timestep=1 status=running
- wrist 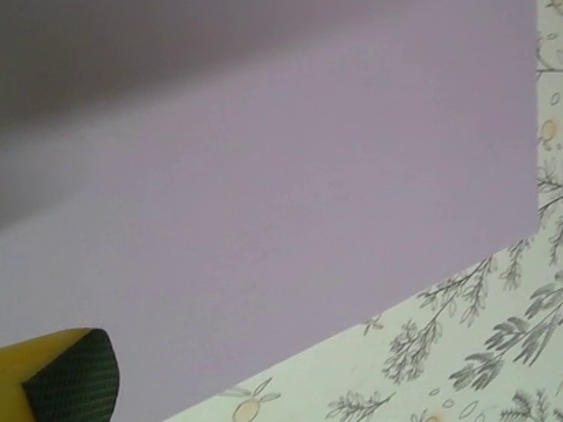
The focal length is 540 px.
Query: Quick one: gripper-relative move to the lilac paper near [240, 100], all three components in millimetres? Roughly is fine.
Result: 29 to the left, 22 up, 67 forward
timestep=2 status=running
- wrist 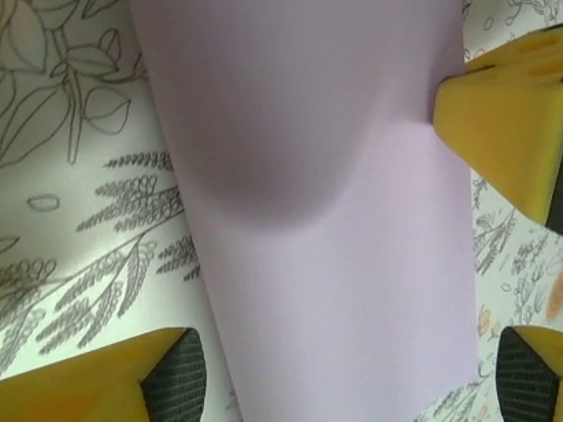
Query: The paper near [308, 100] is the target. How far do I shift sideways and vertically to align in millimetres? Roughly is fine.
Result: 8 to the left, 34 up
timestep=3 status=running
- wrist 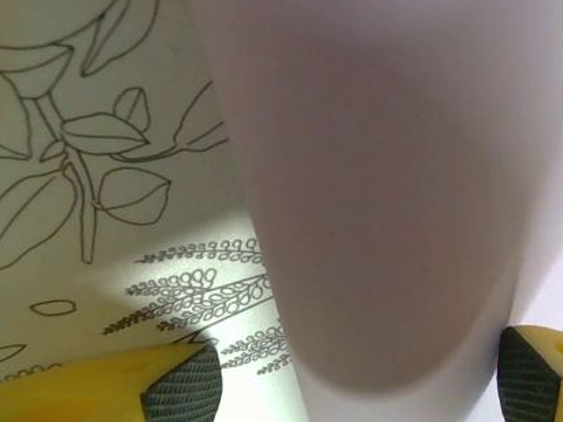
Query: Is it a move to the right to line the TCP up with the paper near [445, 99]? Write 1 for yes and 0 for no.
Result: 1
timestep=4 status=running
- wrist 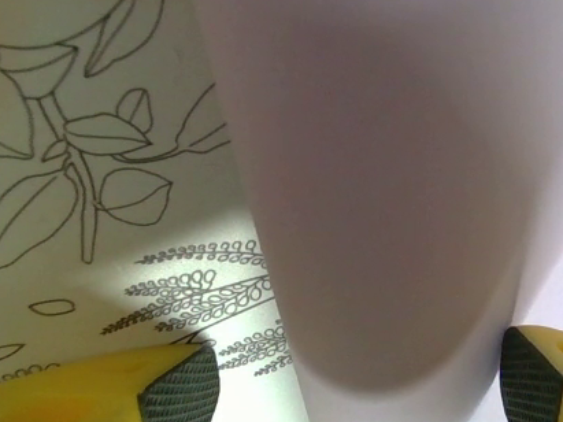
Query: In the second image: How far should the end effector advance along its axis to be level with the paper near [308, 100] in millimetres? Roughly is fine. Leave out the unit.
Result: 35
